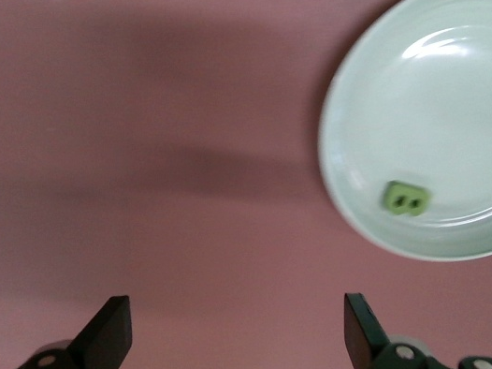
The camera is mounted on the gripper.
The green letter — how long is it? Best guess, 35 mm.
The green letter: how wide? Somewhere near 23 mm.
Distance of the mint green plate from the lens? Approximately 236 mm.
